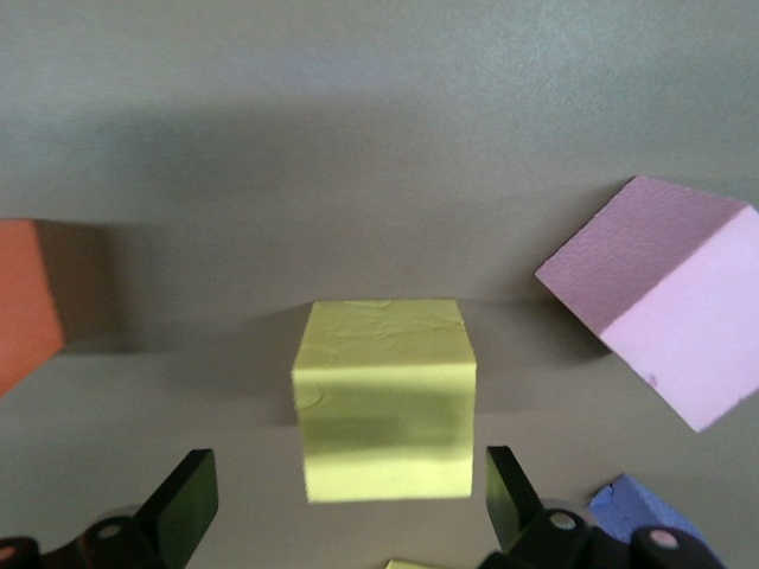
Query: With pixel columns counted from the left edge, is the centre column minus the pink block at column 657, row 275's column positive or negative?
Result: negative
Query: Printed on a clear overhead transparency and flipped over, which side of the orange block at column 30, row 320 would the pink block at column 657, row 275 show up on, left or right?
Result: left
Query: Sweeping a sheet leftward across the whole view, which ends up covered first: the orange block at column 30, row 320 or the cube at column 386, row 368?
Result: the cube
